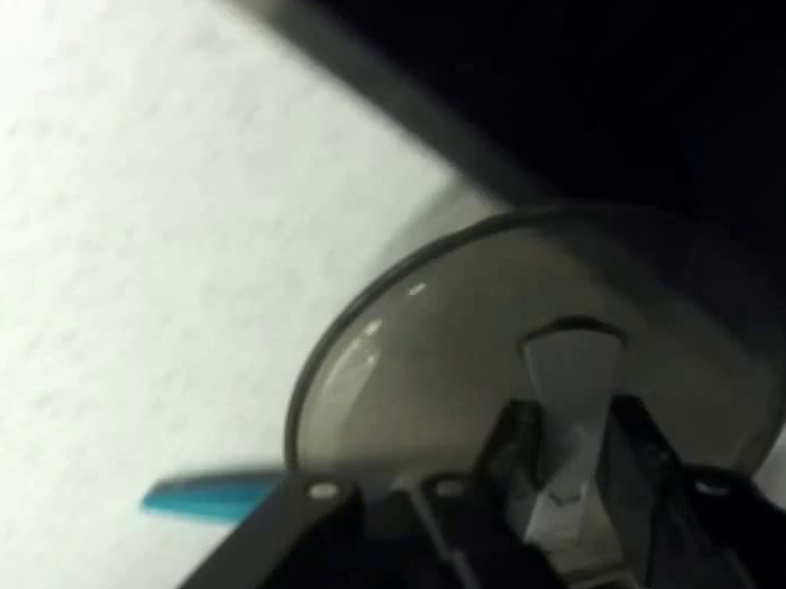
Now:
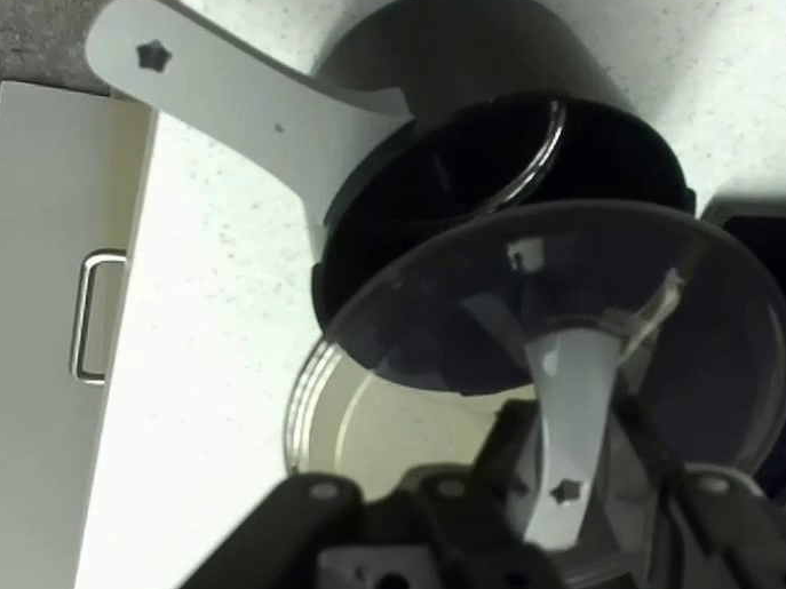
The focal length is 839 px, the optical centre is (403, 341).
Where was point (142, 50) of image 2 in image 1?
out of view
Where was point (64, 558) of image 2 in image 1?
out of view
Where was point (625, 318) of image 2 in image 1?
moved
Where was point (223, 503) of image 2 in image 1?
out of view
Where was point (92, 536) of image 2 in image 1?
out of view
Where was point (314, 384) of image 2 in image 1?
moved
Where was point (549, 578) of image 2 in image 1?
on the gripper
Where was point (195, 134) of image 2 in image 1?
out of view
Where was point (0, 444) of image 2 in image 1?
out of view
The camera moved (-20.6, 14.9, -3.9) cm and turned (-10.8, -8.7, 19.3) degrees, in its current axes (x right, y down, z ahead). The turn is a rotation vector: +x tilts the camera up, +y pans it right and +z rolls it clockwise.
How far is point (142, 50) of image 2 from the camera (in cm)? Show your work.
Same point in image 1: out of view, so can't triangulate
Depth by eye ≈ 18.0 cm
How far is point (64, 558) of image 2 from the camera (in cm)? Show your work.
Same point in image 1: out of view, so can't triangulate
Depth by eye ≈ 66.1 cm
